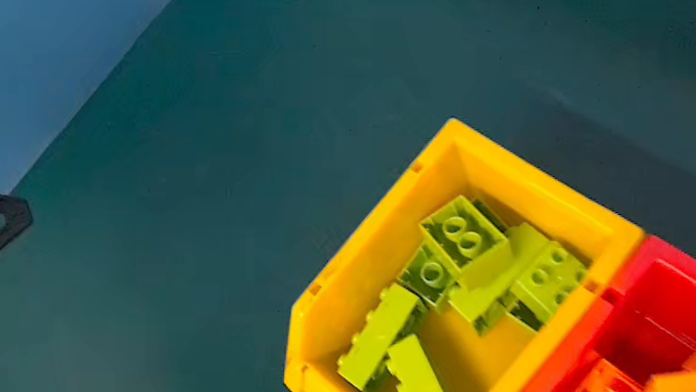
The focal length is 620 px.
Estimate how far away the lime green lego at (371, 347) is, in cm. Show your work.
Physical size ≈ 6.4 cm
Edges: (349, 382), (410, 291)
Size in the image = √((410 - 349)² + (382 - 291)²) = 110 px
Distance = focal length × physical size / size in the image = 620 × 6.4 / 110 = 36.1 cm
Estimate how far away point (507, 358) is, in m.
0.378
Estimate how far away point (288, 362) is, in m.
0.388
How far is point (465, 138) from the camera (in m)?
0.360
